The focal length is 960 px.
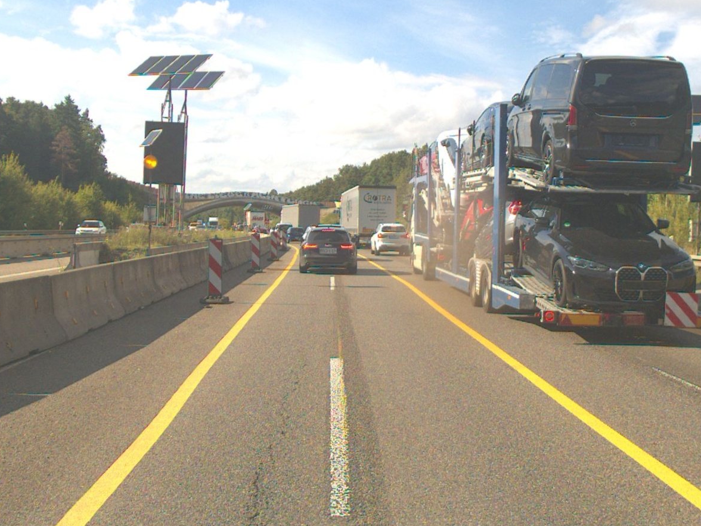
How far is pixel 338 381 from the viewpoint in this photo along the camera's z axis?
9533mm

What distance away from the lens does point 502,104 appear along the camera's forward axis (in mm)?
16264

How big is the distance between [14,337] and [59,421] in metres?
3.45

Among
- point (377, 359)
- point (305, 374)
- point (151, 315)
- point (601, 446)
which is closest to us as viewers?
point (601, 446)

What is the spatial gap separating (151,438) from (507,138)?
1040 cm

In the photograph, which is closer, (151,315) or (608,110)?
(608,110)

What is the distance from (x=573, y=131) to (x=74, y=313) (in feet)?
23.5

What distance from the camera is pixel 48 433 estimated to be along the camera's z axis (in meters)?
7.02

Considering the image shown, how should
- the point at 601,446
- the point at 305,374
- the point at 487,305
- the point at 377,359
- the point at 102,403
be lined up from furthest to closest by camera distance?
the point at 487,305, the point at 377,359, the point at 305,374, the point at 102,403, the point at 601,446

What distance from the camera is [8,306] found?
10609 millimetres

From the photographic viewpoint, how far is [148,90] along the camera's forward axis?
37143 millimetres

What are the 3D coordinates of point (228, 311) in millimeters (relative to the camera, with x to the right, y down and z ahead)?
(-2122, 800, 16819)

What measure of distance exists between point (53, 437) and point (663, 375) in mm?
6296

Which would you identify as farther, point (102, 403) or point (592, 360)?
point (592, 360)

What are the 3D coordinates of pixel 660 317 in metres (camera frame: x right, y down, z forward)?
(4.13, 0.69, 12.89)

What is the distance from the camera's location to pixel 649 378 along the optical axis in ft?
32.8

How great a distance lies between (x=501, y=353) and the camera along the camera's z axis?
1169 cm

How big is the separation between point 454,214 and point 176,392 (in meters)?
16.9

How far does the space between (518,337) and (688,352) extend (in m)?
2.32

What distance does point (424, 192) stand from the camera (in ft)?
96.0

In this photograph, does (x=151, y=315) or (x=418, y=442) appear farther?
(x=151, y=315)

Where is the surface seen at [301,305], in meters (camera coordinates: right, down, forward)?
(-0.93, 0.76, 18.21)

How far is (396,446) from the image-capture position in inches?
262
